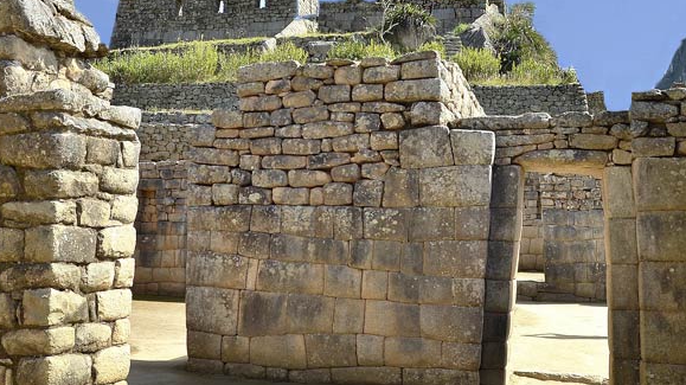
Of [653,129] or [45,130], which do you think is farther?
[653,129]

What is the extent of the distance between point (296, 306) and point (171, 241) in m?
7.59

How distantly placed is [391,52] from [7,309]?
22.0 metres

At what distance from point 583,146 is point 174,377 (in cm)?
516

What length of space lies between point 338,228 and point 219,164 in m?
1.70

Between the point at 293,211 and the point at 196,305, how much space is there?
161cm

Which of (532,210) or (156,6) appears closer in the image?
(532,210)

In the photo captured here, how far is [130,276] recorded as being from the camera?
5739mm

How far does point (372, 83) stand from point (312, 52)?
2012 centimetres

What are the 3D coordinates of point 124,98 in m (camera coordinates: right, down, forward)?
(-7.83, -3.36, 25.71)

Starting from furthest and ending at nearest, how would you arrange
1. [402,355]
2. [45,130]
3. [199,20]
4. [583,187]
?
[199,20], [583,187], [402,355], [45,130]

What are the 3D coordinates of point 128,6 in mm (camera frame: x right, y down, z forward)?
(-11024, -9565, 36697)

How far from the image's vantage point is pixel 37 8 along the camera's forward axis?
212 inches

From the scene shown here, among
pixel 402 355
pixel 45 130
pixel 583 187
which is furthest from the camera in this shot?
pixel 583 187

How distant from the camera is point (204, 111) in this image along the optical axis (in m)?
23.7

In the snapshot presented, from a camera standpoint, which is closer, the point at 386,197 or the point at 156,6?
the point at 386,197

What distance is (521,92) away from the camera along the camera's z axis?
2272cm

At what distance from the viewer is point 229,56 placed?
93.5 ft

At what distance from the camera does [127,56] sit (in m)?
29.4

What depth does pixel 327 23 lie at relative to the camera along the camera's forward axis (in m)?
34.9

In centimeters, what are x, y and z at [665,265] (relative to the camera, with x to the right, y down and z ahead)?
(315, 72, 734)

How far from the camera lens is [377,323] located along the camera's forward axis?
767 centimetres

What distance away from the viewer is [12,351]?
4920 millimetres
